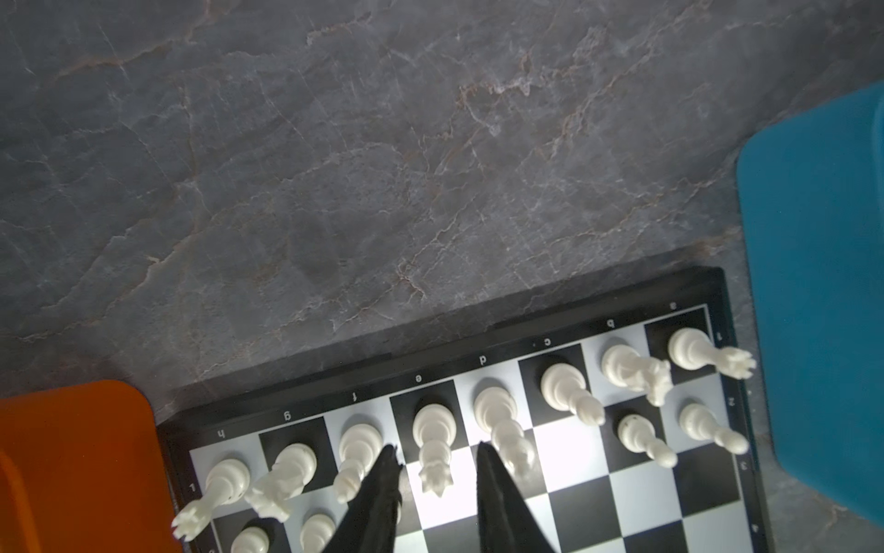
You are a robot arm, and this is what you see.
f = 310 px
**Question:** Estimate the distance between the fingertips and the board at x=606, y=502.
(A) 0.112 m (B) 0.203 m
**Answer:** A

